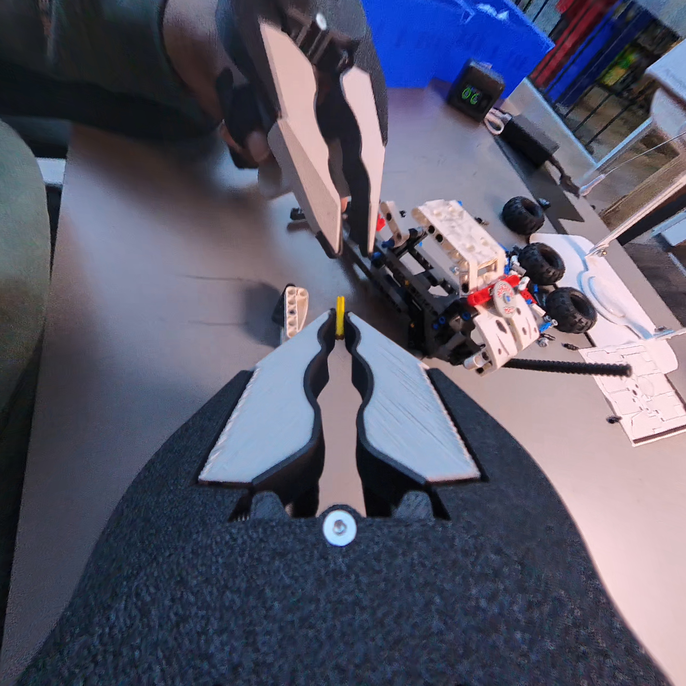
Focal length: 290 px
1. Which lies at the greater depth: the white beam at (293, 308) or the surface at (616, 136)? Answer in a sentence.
Of the white beam at (293, 308) and the surface at (616, 136), the more remote from the camera is the surface at (616, 136).
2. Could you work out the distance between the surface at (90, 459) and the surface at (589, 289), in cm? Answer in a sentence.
The Euclidean distance from the surface at (90, 459) to the surface at (589, 289) measures 52.5 centimeters.
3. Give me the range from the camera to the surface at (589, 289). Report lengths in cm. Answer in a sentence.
From where the picture was taken, the surface at (589, 289) is about 38.0 centimeters away.
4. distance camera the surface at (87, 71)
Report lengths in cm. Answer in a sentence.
In this image, the depth of the surface at (87, 71) is roughly 20.9 centimeters.
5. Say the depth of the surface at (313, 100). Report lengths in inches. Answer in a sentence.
The range from the camera to the surface at (313, 100) is 5.5 inches.
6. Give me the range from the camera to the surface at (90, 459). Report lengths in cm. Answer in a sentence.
In this image, the depth of the surface at (90, 459) is roughly 14.0 centimeters.
